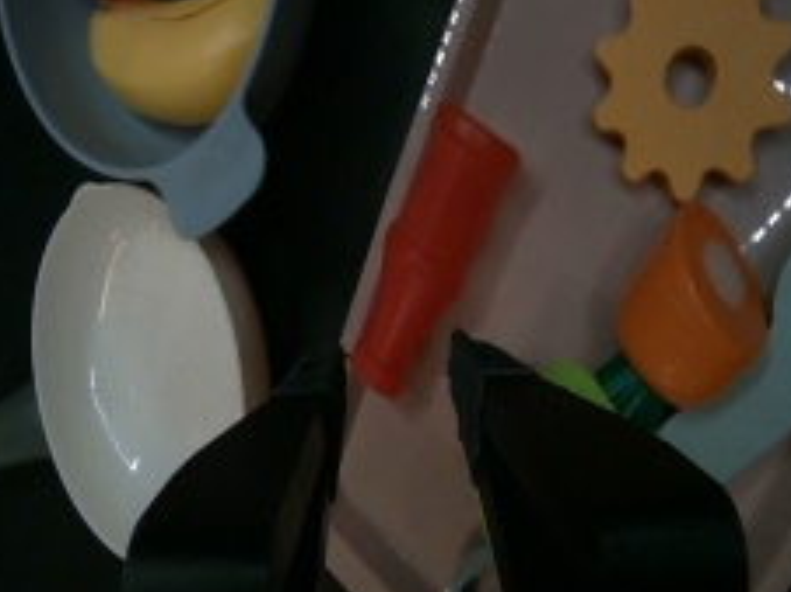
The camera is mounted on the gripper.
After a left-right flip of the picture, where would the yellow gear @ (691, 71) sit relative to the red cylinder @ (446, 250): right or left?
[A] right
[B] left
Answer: [B]
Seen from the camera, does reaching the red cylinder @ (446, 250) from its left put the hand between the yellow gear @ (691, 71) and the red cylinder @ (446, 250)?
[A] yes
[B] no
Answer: [B]
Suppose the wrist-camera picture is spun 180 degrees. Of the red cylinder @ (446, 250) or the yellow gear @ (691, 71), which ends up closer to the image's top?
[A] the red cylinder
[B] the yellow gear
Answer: [A]
